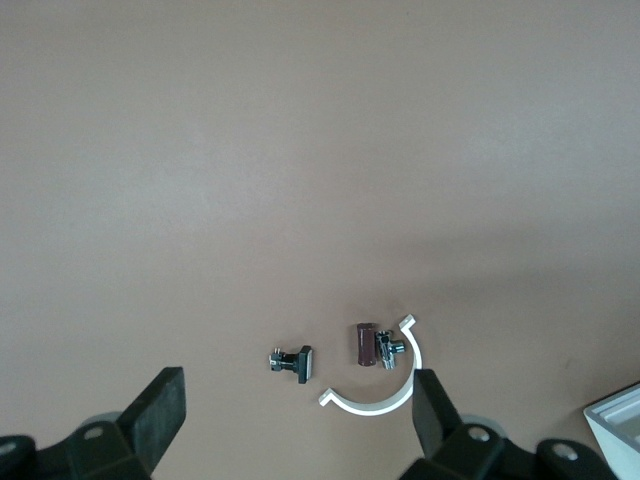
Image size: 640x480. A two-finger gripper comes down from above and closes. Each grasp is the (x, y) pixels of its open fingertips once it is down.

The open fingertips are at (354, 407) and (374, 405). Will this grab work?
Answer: No

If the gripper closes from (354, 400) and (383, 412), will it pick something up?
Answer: No

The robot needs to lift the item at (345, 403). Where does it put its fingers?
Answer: [[365, 390], [369, 422]]

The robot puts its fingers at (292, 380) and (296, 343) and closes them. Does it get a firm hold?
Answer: Yes

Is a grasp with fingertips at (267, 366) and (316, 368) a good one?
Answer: Yes

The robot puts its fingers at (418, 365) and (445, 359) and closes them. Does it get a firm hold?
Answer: No

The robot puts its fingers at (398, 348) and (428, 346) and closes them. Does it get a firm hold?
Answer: Yes

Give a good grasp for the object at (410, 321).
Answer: [[400, 341], [421, 338]]

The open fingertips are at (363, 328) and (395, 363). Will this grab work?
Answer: No

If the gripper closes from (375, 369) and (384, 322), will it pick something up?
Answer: Yes

